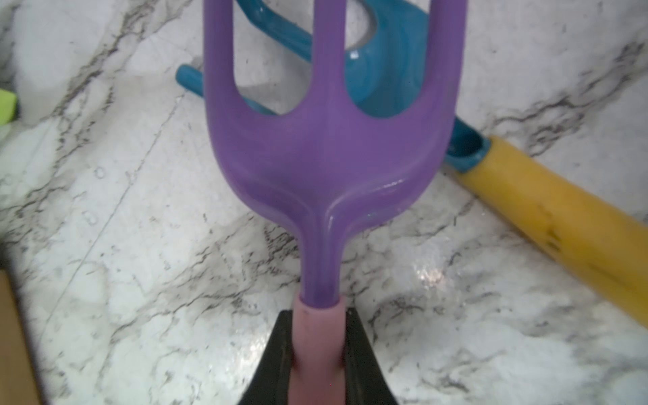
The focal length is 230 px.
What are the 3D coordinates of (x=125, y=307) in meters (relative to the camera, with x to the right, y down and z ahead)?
(-0.096, 0.053, 0.115)

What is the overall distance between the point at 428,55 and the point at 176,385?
173 mm

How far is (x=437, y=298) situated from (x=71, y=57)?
8.00 inches

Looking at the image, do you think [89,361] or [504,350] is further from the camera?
[89,361]

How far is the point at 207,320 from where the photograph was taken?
11.1cm

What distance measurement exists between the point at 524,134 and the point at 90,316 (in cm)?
21.8

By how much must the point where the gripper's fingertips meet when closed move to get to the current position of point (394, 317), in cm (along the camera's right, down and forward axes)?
(3.5, 0.0, 0.6)

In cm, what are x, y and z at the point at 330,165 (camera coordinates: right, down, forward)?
(0.5, -0.9, 6.9)

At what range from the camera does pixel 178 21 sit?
0.10 metres

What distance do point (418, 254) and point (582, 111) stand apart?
82 millimetres

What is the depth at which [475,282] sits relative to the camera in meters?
0.10

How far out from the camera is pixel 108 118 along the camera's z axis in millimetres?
111

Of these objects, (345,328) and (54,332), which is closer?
(345,328)

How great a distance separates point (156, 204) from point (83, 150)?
4.6cm

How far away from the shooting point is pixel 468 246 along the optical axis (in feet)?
0.32

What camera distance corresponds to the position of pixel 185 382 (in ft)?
0.37

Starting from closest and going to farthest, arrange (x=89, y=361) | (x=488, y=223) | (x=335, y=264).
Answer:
(x=335, y=264) < (x=488, y=223) < (x=89, y=361)

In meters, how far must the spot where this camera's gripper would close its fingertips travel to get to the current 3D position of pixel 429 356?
0.05

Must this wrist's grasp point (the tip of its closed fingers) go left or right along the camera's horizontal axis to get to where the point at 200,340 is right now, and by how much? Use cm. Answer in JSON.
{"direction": "left", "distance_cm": 5.7}

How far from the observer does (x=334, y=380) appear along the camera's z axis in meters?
0.07

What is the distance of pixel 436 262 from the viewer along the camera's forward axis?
9.8 cm

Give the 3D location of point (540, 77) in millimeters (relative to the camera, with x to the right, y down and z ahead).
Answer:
(90, -44, 90)

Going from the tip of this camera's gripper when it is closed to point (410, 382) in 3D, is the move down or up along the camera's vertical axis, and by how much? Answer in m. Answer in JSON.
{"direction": "down", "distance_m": 0.027}

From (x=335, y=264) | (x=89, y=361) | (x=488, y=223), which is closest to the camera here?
(x=335, y=264)

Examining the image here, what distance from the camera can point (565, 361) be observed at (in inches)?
3.71

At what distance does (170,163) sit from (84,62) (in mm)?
64
